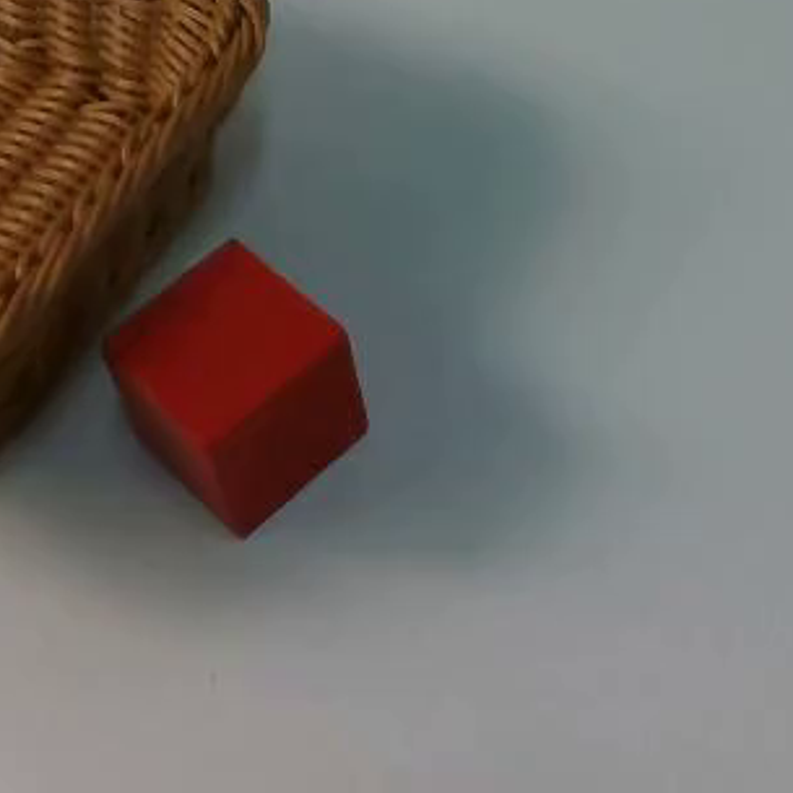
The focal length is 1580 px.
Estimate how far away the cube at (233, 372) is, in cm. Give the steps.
True size ≈ 6.8 cm
Edge pixels: (161, 288), (318, 472)
Size in pixels = √((318 - 161)² + (472 - 288)²) = 242 px
Distance = focal length × true size / size in pixels = 1580 × 6.8 / 242 = 44.4 cm
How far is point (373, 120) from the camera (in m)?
0.537
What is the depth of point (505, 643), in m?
0.413
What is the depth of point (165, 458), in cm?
44.7
